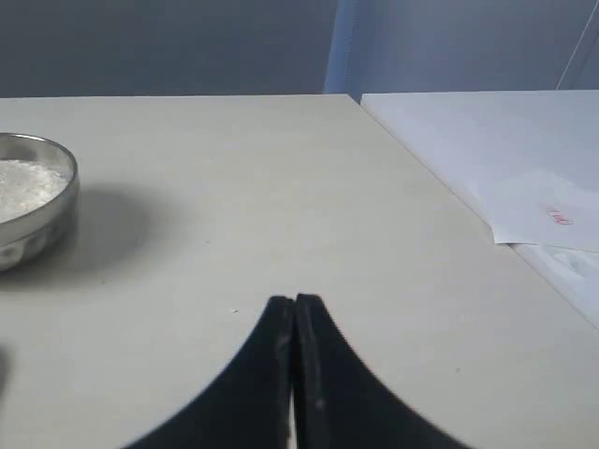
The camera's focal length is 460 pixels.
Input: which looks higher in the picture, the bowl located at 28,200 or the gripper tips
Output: The bowl located at 28,200.
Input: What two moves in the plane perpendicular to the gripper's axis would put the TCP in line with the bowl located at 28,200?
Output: Left 208 mm, then down 52 mm.
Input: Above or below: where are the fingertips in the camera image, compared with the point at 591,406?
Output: Above.
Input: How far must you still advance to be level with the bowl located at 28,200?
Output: Approx. 244 mm.
